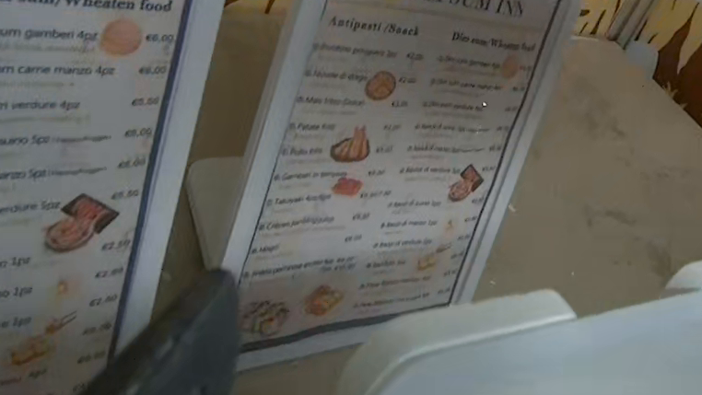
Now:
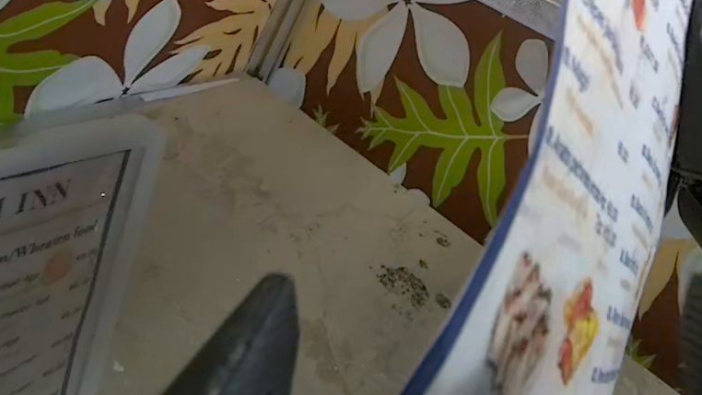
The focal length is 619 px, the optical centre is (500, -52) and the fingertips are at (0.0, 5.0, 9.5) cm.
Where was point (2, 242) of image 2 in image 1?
[485, 29]
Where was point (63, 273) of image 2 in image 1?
[511, 74]
